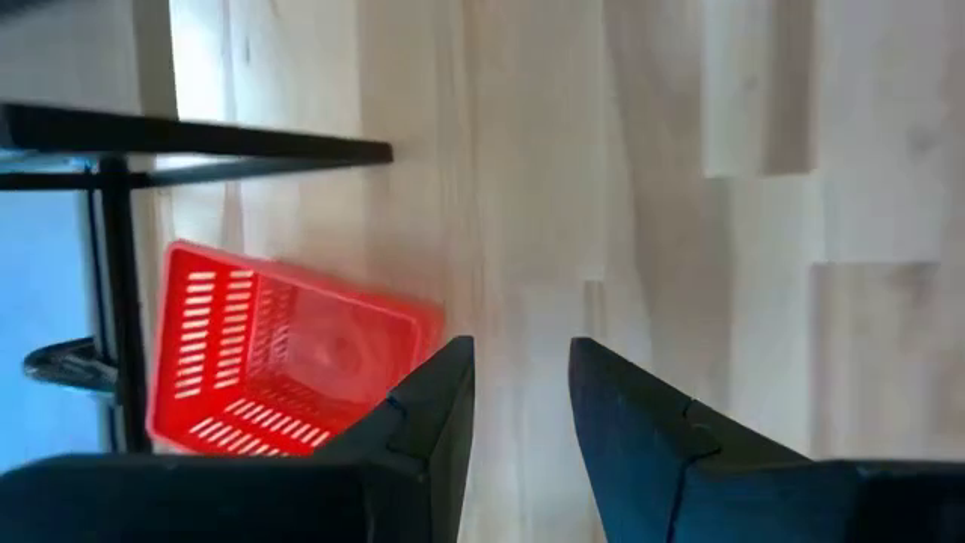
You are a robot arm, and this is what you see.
Robot, how far forward along the tool axis is the red basket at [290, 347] from your fingertips?
about 17.4 cm

Need the left-right offset of the red basket wrt the fingertips.
13.3 cm to the left

